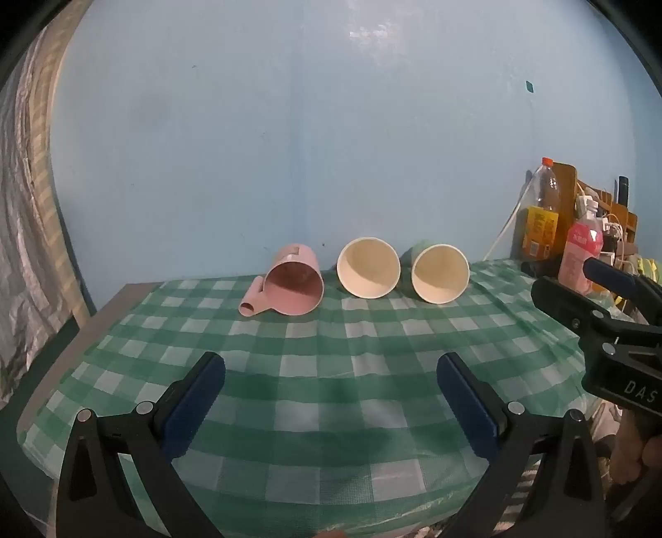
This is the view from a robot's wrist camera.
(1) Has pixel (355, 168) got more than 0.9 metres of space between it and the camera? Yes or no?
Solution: no
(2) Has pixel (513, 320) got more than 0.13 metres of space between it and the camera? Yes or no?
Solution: yes
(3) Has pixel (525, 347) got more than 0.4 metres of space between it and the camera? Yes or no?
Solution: no
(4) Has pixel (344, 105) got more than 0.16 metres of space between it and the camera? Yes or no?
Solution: yes
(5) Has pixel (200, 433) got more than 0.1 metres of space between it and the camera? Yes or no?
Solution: yes
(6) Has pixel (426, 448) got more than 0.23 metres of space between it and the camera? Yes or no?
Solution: no
